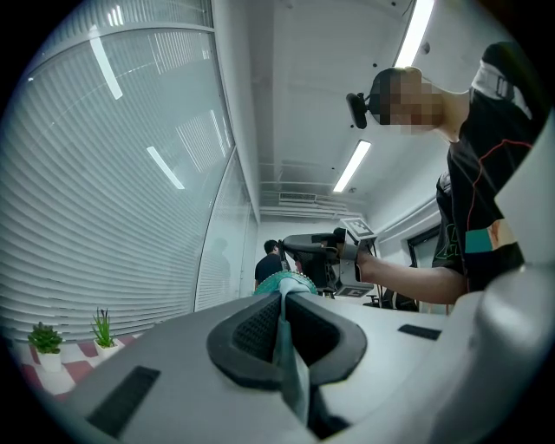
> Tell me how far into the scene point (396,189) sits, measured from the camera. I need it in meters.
Roughly 2.323 meters
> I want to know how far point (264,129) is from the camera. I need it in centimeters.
Roughly 205.9 centimeters
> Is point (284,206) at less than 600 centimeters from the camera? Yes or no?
Yes
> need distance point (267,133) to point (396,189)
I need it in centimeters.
Roughly 300.6 centimeters
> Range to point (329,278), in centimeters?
Roughly 22.8 centimeters
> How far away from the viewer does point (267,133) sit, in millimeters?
Roughly 2123 millimeters
